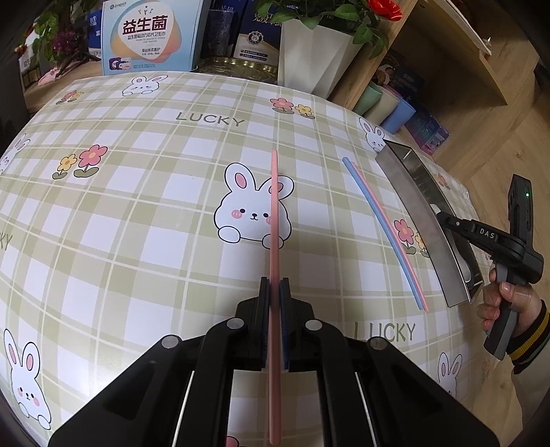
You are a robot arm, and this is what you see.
The estimated depth of the pink chopstick at (274, 220) from the camera is 0.183 m.
The distance from the camera to the steel tray at (423, 224) is 0.252 m.
Of the two, the spot at pixel (370, 182) and the spot at pixel (264, 215), the farther is the spot at pixel (370, 182).
The checked tablecloth at (138, 206) appears at a camera distance of 0.162 m.
The spot at pixel (408, 161) has a depth from the camera of 0.334 m.
The spot at pixel (395, 145) is at a depth of 0.309 m.
